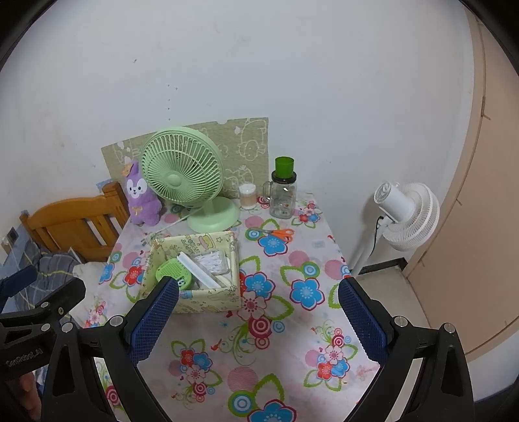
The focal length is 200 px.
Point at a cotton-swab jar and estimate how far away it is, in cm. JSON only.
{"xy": [247, 196], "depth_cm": 63.2}
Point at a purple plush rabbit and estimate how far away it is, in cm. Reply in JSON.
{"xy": [141, 198], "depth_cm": 56.8}
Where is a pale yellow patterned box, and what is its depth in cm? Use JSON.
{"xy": [208, 304], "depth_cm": 36.5}
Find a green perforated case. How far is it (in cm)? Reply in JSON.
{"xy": [174, 271], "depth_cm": 40.2}
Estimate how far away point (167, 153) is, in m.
0.38
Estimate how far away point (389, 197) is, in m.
0.59
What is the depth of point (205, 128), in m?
0.55
